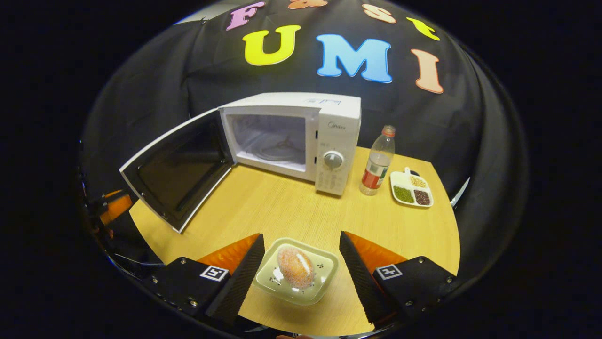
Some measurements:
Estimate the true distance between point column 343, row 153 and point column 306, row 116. About 11.8cm apart.
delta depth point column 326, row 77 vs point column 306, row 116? Around 22.2cm, I think.
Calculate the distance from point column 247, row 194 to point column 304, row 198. The distance is about 15.8cm.
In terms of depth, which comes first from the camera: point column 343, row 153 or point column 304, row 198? The closer one is point column 343, row 153.
